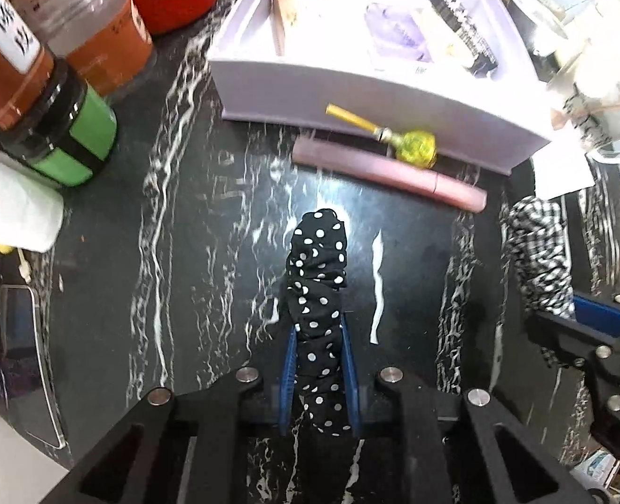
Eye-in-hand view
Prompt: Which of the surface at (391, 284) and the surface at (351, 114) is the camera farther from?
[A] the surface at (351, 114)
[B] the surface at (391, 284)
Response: B

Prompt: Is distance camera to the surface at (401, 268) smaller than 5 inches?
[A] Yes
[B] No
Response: B

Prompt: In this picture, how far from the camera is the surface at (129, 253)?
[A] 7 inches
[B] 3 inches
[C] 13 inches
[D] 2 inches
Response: A

